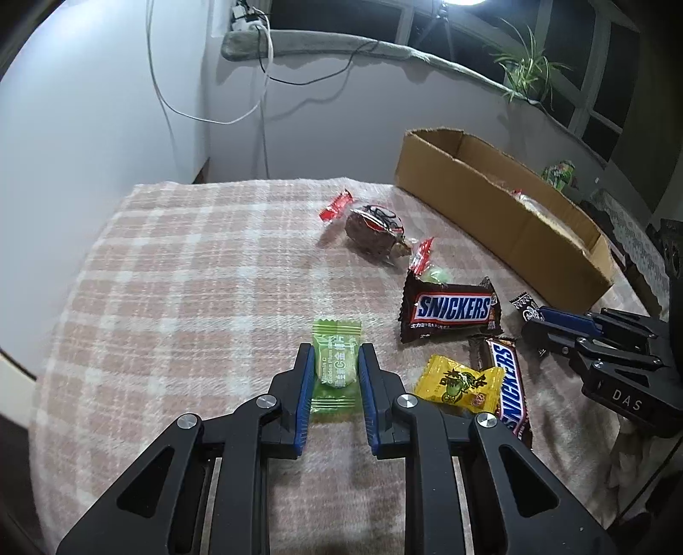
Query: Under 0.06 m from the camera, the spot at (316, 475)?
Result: no
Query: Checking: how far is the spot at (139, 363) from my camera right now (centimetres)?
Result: 11 cm
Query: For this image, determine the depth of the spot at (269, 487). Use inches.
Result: 3 in
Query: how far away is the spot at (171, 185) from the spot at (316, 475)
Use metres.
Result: 0.28 m
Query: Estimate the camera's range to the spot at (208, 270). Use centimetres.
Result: 16 cm
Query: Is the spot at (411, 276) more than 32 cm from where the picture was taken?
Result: no
